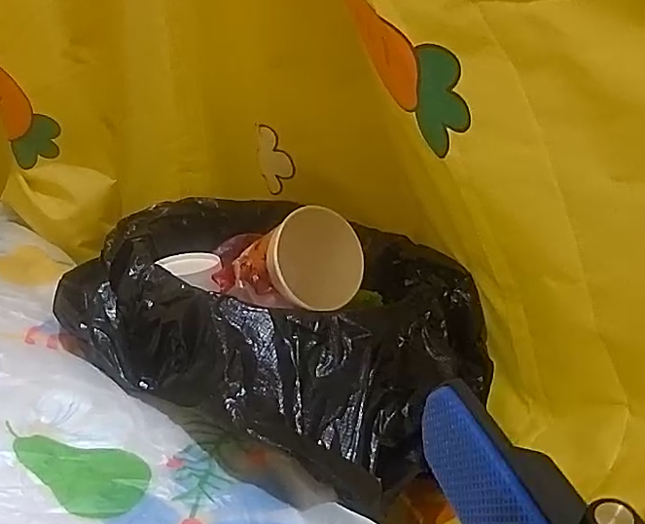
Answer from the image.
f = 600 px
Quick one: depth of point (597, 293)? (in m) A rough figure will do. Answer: ~0.27 m
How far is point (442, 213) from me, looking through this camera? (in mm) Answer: ~426 mm
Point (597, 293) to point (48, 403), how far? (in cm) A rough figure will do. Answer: ~32 cm
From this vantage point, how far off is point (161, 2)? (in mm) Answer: ~543 mm
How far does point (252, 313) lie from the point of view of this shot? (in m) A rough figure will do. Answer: ~0.35 m
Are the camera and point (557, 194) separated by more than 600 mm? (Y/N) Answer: N
